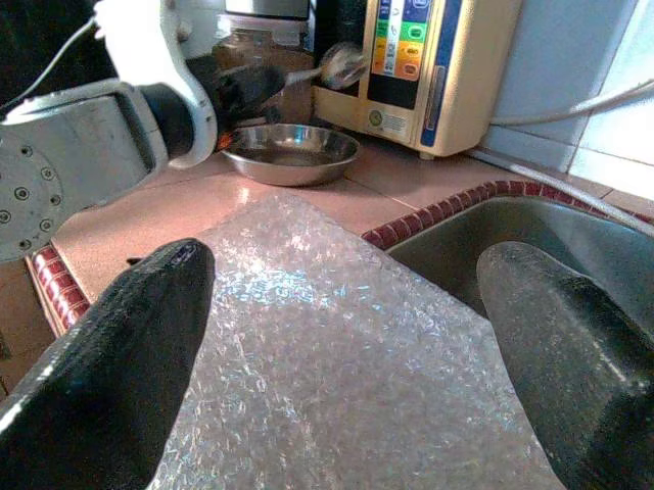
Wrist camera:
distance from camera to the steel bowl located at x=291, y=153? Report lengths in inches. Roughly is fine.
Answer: About 19 inches
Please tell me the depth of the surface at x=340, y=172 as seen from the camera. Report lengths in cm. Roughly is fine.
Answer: About 43 centimeters
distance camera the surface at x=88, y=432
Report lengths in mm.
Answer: About 54 millimeters
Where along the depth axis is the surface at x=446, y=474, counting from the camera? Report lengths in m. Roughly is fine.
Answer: About 0.14 meters
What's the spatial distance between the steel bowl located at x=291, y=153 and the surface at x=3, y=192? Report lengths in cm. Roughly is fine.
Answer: About 35 centimeters
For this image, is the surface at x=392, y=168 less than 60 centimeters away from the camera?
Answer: Yes
